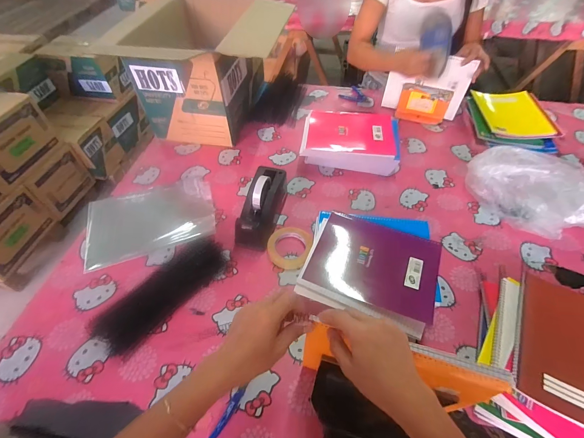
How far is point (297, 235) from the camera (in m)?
0.693
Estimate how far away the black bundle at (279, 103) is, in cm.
111.6
